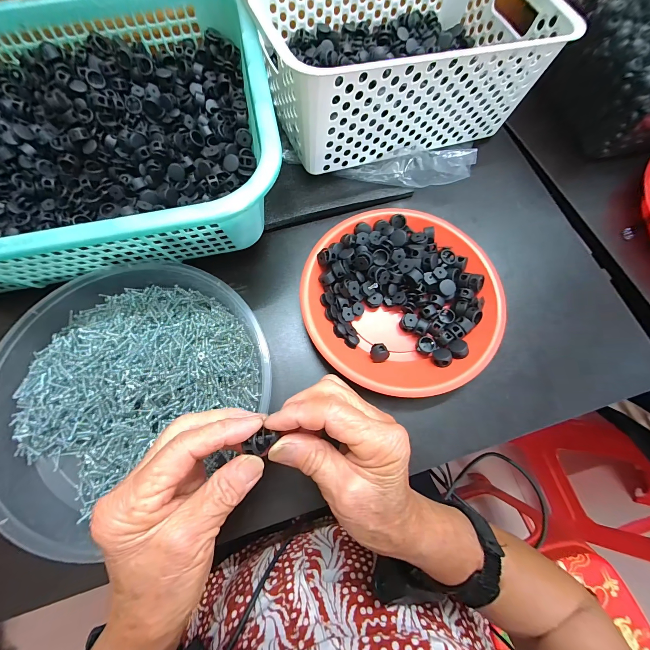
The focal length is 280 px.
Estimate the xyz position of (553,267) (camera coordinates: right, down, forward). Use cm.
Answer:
(25.1, -6.3, 31.4)

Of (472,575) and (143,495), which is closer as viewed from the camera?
(143,495)

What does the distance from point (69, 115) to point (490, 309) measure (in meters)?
0.474

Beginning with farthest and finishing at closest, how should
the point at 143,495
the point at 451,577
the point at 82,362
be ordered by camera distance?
the point at 82,362 > the point at 451,577 > the point at 143,495

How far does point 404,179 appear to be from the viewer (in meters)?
0.338

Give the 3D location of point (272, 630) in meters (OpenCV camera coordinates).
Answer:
(-0.045, 0.261, 0.243)

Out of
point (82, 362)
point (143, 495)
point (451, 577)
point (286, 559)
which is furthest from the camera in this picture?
point (286, 559)

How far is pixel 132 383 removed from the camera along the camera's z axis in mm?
243

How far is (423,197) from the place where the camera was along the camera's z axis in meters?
0.351

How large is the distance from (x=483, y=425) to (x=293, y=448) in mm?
190

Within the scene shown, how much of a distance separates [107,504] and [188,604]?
68 millimetres

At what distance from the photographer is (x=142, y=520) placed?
0.142 m

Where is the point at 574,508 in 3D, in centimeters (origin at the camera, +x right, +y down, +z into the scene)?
(64.5, 47.5, 73.7)

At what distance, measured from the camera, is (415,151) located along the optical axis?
1.134 feet

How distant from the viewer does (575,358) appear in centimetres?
27.7

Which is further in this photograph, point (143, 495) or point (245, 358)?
point (245, 358)

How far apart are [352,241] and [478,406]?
0.665 ft

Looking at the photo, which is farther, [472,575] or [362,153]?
[362,153]

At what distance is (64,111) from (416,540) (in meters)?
0.496

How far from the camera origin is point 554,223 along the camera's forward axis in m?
0.336

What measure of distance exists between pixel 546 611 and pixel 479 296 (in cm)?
25.6

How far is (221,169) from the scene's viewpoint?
0.288 metres

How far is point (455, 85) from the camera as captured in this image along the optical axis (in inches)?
11.10
